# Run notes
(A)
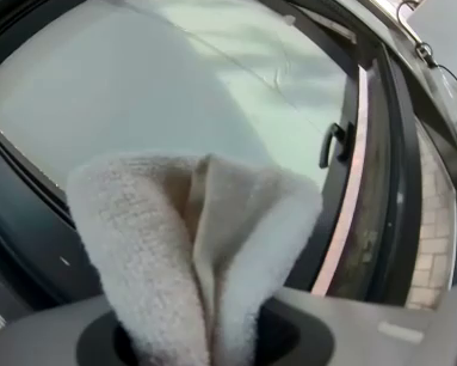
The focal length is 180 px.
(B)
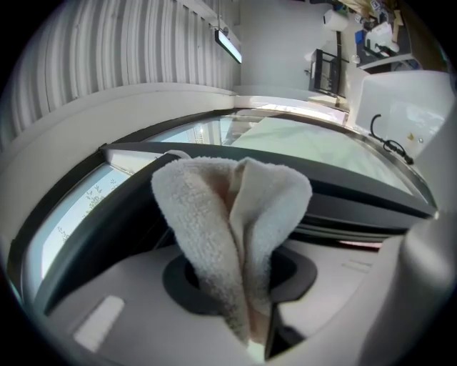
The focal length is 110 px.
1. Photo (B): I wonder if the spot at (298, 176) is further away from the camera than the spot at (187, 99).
No.
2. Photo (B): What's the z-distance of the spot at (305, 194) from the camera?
7.4 centimeters.
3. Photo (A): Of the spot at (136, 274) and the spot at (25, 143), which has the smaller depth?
The spot at (136, 274).
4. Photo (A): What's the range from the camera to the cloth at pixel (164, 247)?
6.1 centimeters.
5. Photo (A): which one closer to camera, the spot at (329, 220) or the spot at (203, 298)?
The spot at (203, 298).
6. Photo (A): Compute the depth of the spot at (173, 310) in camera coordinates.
5.5 centimeters.
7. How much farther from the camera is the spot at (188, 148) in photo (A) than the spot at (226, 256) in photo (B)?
16.1 centimeters.
